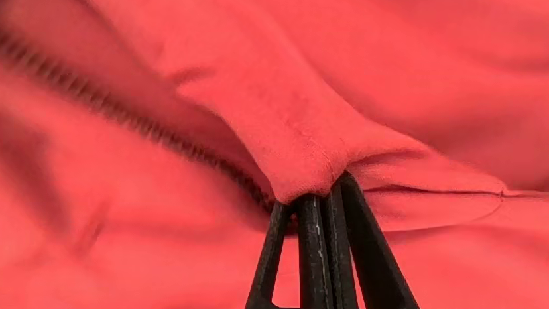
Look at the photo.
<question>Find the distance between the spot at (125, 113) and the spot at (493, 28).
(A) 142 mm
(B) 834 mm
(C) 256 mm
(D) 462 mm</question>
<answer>(A)</answer>
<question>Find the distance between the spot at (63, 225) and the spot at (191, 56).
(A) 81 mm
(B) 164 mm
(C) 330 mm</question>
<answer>(A)</answer>
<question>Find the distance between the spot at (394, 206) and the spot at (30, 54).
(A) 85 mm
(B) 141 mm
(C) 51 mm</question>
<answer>(B)</answer>
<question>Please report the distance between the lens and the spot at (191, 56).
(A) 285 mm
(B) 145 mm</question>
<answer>(B)</answer>
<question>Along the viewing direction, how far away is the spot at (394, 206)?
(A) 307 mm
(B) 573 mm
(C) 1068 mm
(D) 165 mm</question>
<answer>(D)</answer>
